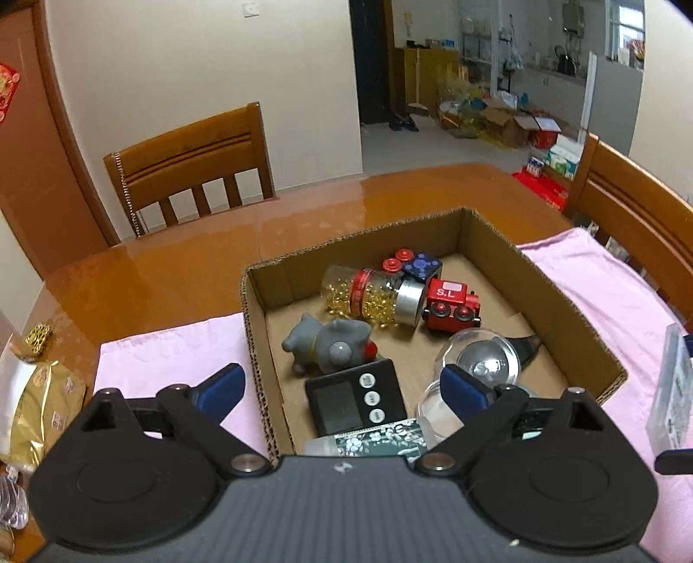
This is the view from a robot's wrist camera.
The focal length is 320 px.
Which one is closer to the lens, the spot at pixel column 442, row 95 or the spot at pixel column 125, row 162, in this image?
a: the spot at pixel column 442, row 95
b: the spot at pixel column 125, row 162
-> b: the spot at pixel column 125, row 162
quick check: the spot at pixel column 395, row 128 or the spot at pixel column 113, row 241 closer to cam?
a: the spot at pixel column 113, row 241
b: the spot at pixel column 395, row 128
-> a: the spot at pixel column 113, row 241
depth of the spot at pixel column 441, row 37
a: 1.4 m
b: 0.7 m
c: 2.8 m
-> c: 2.8 m
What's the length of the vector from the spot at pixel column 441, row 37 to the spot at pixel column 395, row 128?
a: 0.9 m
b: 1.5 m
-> b: 1.5 m
